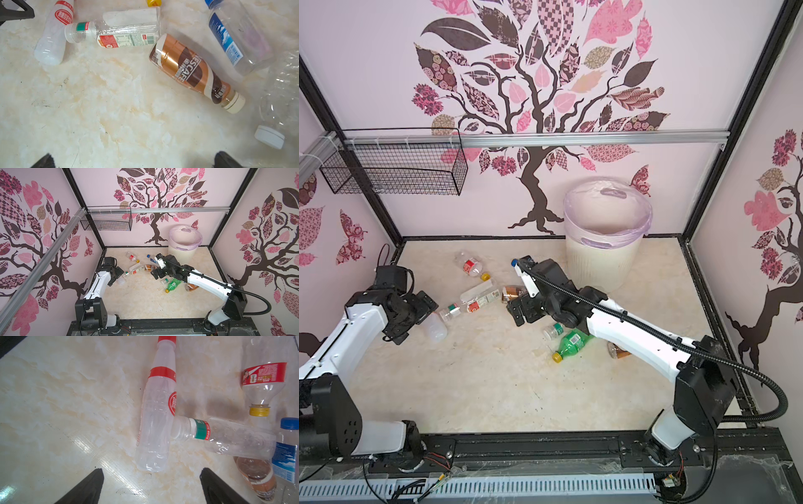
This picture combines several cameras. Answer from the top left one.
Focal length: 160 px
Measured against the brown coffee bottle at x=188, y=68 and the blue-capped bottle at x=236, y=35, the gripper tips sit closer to the brown coffee bottle.
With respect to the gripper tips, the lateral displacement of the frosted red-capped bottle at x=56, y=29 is 172 mm to the left.
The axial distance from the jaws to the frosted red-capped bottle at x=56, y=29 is 290 mm.
